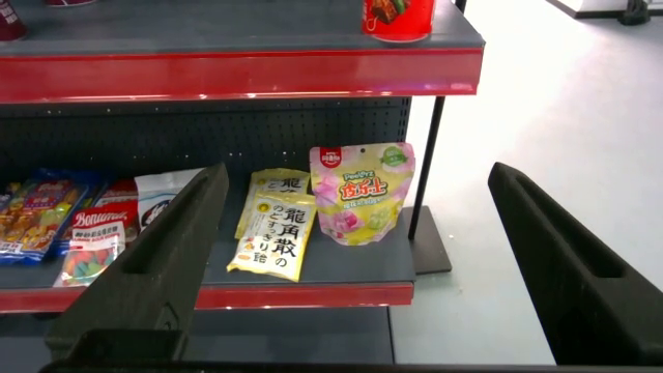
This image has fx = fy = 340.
In this image, the depth of the pink-green pouch at column 362, row 192 is roughly 583 millimeters.
The camera depth at the spot at pixel column 321, row 296 is 608 millimeters.
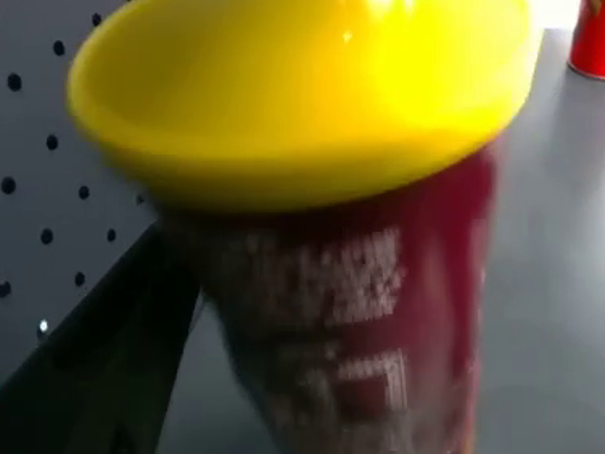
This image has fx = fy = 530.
In this image, the depth of the spot at pixel column 491, row 342 is roughly 266 millimeters.
The camera depth at the spot at pixel column 2, row 213 is 219 millimeters.
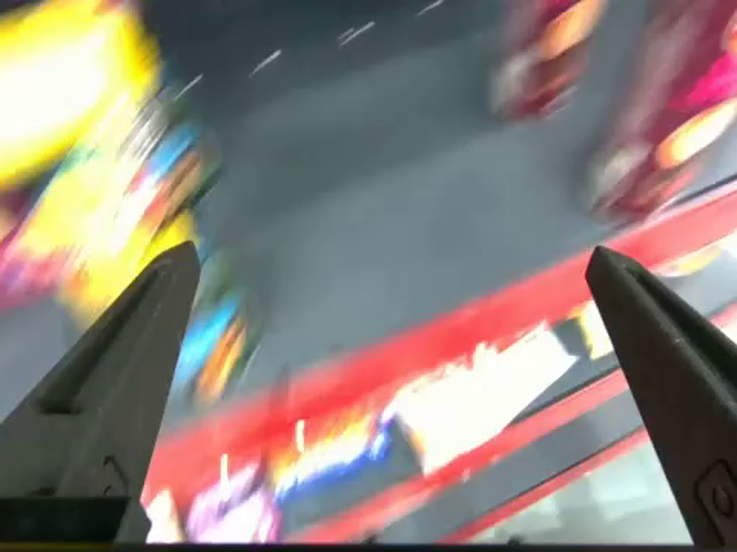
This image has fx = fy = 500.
In this image, the depth of the shelf at column 513, row 315 is roughly 361 millimeters.
The camera depth at the spot at pixel column 220, row 252 is 393 millimeters.
